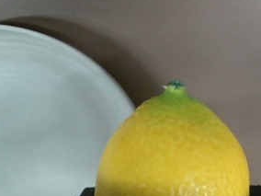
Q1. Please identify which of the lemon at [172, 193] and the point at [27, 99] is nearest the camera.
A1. It's the lemon at [172, 193].

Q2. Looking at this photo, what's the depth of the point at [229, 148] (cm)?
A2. Maybe 12.9 cm.

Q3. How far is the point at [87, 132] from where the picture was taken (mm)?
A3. Approximately 273 mm.

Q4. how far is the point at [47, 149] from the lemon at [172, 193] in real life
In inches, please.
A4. I'd say 7.2 in.

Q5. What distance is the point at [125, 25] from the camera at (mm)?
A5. Estimated at 245 mm.

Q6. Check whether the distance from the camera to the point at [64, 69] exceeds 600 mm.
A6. no

